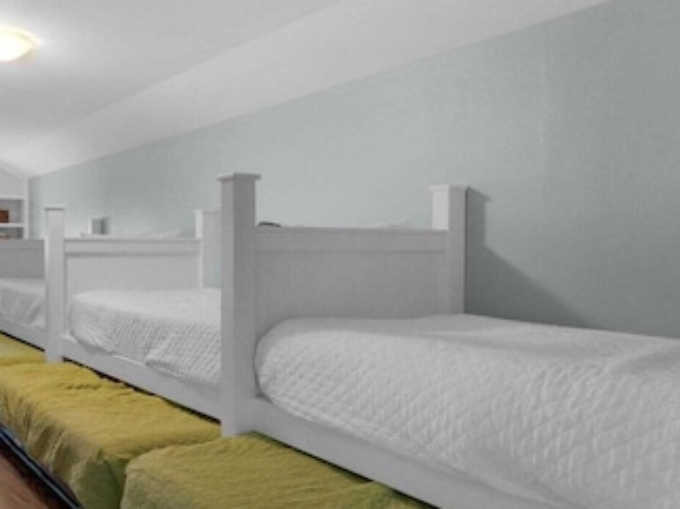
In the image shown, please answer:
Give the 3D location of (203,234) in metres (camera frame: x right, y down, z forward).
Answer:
(-0.80, -0.12, 4.19)

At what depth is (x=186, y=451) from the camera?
1876 mm

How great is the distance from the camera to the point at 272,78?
153 inches

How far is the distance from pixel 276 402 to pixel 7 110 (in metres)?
4.38

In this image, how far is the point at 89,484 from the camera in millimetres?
1986

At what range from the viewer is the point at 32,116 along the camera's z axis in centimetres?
561

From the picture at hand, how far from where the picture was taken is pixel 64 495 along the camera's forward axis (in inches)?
93.7

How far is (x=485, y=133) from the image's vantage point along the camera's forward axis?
2.96 meters

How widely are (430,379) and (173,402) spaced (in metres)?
1.32

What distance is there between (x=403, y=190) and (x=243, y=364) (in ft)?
4.61

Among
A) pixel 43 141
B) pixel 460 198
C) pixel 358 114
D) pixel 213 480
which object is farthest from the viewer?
pixel 43 141

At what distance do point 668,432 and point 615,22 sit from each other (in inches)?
68.0

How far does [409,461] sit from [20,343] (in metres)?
3.17

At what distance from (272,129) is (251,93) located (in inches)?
9.4

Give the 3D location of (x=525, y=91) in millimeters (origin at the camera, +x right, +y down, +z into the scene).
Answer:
(652, -586, 2823)

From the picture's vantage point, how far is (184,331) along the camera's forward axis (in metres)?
2.49

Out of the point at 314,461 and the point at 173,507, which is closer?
the point at 173,507

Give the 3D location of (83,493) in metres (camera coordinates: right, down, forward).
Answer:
(-0.74, 0.70, 2.00)

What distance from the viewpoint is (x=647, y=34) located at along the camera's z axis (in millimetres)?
2479

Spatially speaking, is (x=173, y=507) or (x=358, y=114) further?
(x=358, y=114)

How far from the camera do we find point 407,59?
3.27 meters

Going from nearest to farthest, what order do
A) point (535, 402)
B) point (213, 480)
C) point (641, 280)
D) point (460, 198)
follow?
point (535, 402)
point (213, 480)
point (641, 280)
point (460, 198)

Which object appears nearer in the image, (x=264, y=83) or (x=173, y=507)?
(x=173, y=507)
